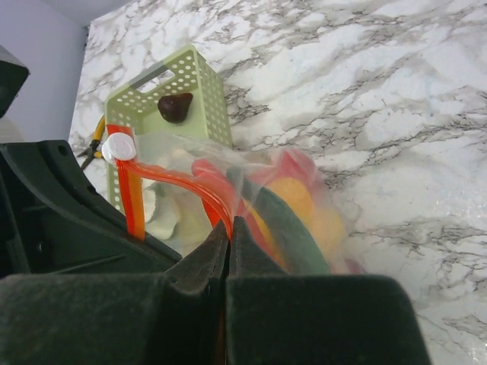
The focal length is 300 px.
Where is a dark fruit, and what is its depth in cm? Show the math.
Position in the image: (173, 106)
Edges: (159, 111), (189, 107)
Size in pixels = √((189 − 159)² + (111 − 107)²) = 30 px
Real size ≈ 5.2 cm
Depth = focal length × real size ÷ size in pixels = 300 × 5.2 ÷ 30 = 52.0 cm
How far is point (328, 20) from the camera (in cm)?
43.7
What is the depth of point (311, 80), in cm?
43.3
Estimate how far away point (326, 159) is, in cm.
40.1
